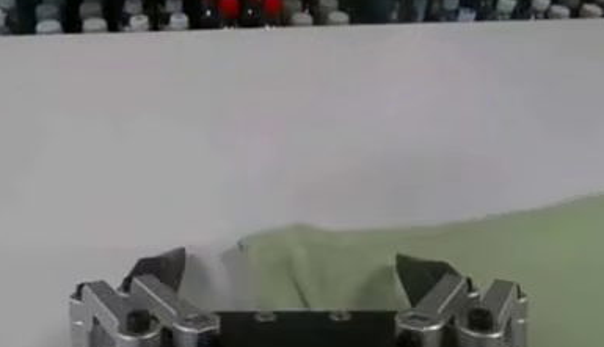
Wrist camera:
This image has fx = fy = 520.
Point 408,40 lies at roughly 41.2 centimetres from the camera.
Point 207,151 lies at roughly 28.4 centimetres from the camera.
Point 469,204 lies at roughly 28.2 centimetres from the camera.
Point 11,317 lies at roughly 19.8 centimetres from the camera.
